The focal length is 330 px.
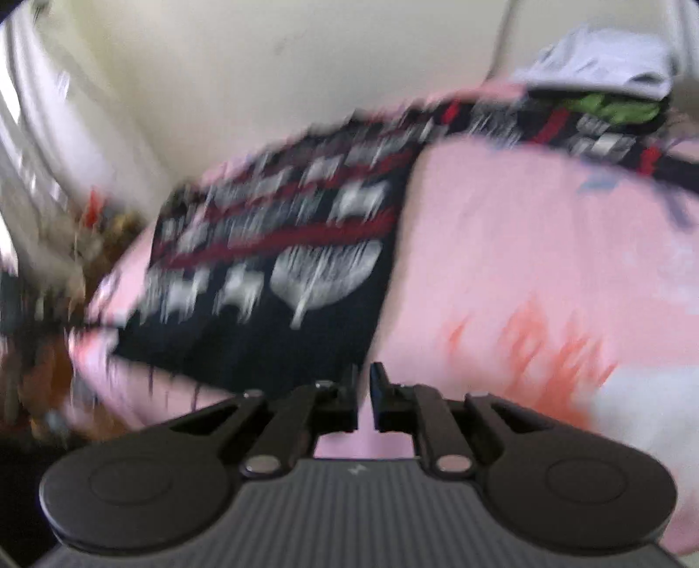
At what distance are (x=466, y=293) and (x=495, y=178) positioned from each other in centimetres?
16.1

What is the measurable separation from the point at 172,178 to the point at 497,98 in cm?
97.2

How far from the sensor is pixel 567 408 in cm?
15.3

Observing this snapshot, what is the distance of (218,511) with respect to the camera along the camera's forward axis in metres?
0.040

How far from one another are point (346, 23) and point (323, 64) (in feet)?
0.350

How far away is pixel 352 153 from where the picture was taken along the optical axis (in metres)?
0.494

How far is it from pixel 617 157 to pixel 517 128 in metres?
0.148

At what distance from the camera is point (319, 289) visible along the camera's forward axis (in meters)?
0.306

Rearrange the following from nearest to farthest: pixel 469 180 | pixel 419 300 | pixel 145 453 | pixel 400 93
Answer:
pixel 145 453
pixel 419 300
pixel 469 180
pixel 400 93

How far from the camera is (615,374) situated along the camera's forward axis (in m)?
0.148

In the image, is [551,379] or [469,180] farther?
[469,180]

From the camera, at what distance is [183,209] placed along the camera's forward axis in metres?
0.652

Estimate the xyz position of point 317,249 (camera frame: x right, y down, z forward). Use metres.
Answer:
(-0.047, -0.046, 0.348)

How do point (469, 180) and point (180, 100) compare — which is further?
point (180, 100)

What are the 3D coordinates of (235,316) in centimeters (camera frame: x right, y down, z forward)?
(-13.5, 2.6, 33.0)

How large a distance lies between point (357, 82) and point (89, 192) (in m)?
1.011

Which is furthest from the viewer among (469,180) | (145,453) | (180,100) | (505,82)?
(180,100)

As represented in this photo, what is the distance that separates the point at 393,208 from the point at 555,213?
17.1 centimetres

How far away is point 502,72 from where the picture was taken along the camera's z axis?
1.485ft

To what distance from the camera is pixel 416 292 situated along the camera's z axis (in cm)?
26.0

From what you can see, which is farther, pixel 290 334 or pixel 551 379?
pixel 290 334

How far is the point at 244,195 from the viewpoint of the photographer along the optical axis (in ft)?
1.860

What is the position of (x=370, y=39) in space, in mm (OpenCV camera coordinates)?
(19, -477, 479)
